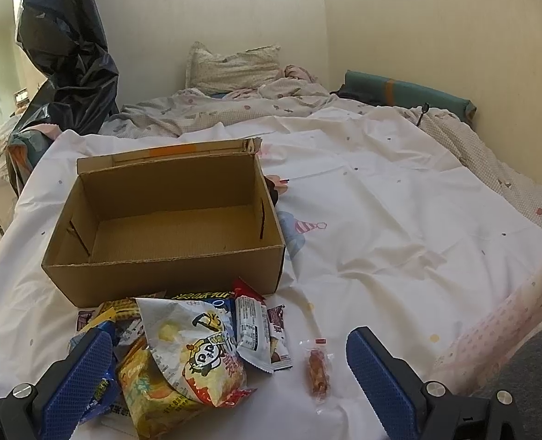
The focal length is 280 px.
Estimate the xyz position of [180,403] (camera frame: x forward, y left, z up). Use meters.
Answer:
(0.158, 0.059, -0.126)

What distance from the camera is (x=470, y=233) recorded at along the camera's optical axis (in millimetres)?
397

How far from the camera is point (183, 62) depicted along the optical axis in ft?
5.05

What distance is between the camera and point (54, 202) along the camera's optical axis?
502 mm

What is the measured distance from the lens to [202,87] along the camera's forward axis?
1536 millimetres

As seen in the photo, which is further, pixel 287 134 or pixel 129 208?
pixel 287 134

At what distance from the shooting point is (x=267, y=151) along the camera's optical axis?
2.346 ft

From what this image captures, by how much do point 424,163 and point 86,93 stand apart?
3.571ft

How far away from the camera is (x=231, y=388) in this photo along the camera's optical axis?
0.17 meters

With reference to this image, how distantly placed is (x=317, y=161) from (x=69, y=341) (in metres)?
0.61

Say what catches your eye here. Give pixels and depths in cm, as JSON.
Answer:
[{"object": "white panda packet", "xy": [195, 348], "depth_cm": 18.1}, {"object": "small wrapped snack", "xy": [317, 369], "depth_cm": 24.2}, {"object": "empty open cardboard box", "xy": [167, 219], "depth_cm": 44.4}]

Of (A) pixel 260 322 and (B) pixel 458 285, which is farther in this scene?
(B) pixel 458 285

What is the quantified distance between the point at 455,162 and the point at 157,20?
1745 millimetres

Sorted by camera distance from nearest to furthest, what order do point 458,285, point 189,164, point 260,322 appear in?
point 260,322, point 458,285, point 189,164

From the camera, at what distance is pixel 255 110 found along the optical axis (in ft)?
3.40

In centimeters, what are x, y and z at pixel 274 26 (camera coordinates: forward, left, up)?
(159.0, -7.7, 130.0)

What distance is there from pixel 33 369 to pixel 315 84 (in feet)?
4.99

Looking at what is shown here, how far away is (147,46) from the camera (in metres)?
1.42
